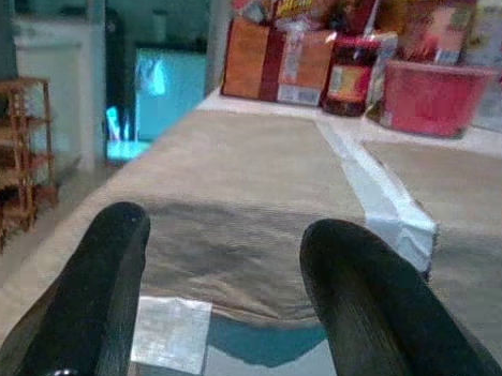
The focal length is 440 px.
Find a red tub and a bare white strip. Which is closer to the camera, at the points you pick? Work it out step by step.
Red tub: at (432, 94), depth ≈ 50.9 cm
Bare white strip: at (373, 186), depth ≈ 33.9 cm
Comparison: 33.9 < 50.9
Closer: bare white strip
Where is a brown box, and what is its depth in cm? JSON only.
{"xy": [277, 58], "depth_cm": 66.4}
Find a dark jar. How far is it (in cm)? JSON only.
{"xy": [348, 73], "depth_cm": 60.7}
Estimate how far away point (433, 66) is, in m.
0.495
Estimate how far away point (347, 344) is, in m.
0.084
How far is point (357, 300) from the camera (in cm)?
7.6
